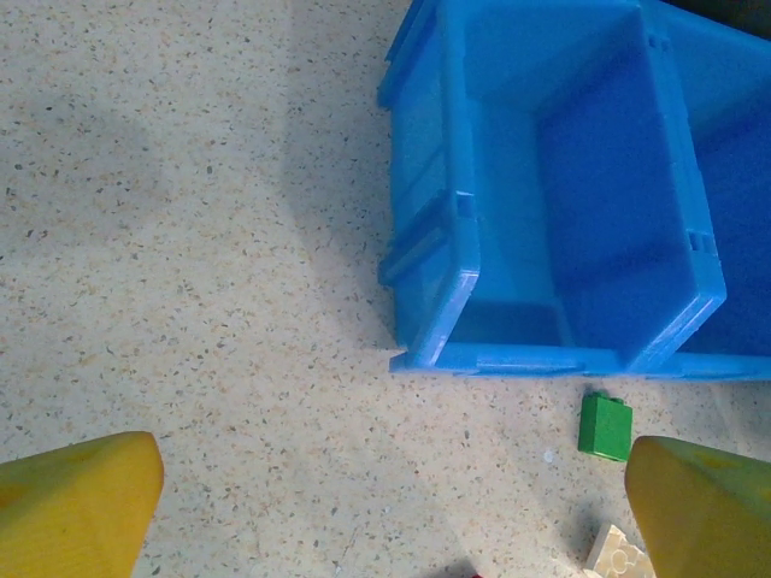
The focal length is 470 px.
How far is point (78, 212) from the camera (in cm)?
25.9
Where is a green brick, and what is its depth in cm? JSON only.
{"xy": [604, 425], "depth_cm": 32.1}
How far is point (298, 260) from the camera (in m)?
0.29
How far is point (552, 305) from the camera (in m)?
0.35
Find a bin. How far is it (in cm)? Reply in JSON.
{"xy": [434, 265], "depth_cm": 22.8}
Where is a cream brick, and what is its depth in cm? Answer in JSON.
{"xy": [621, 556], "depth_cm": 30.2}
